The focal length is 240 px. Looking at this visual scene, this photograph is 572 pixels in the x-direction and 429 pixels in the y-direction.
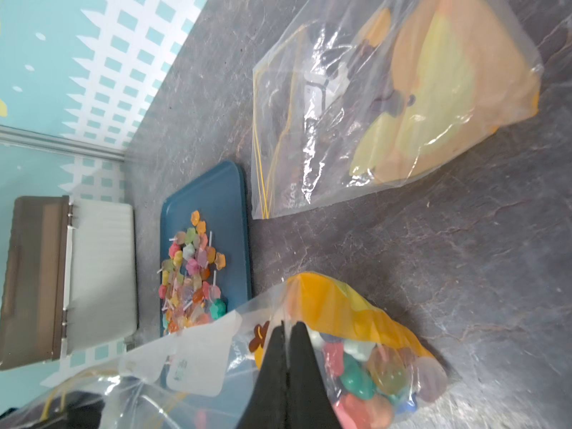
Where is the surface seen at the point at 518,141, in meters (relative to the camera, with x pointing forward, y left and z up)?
(0.135, -0.132, 0.039)

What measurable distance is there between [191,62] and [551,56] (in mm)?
504

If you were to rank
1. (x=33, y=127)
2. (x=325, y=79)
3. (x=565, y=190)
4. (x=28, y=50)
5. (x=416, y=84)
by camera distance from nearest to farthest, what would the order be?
(x=565, y=190), (x=416, y=84), (x=325, y=79), (x=28, y=50), (x=33, y=127)

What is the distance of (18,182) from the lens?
657mm

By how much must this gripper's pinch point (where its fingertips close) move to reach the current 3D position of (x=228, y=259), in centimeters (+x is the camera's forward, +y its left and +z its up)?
(22.5, 7.8, -0.7)

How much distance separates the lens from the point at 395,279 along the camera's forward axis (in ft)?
0.583

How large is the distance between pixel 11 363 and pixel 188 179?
17.05 inches

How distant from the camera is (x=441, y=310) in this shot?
0.157 m

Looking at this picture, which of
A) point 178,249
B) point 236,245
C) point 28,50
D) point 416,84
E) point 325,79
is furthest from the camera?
point 28,50

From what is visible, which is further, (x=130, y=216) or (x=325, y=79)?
(x=130, y=216)

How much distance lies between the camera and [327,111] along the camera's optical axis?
22.6 cm

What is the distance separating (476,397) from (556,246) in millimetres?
91

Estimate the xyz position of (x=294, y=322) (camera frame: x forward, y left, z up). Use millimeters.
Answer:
(93, -3, -38)

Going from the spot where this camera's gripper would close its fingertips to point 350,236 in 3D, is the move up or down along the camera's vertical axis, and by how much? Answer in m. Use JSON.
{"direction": "up", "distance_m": 0.031}

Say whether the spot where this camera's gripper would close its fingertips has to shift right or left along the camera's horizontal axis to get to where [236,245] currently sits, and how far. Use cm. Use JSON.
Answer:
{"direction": "left", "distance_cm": 6.5}

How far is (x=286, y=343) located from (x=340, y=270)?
135 millimetres

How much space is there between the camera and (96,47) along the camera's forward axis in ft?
1.681

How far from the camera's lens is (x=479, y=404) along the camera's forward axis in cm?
14.2

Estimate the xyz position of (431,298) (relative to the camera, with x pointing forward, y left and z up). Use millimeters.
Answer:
(161, -97, -52)

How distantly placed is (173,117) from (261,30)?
11.16 inches

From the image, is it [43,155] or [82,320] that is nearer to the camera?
[82,320]

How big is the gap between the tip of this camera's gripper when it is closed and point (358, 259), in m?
0.119

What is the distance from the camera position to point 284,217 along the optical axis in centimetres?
26.0

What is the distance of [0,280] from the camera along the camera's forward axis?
1.901ft

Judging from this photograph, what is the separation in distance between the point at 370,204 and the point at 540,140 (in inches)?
3.92

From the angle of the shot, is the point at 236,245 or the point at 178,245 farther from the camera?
the point at 178,245

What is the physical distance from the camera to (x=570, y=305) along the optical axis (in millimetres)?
120
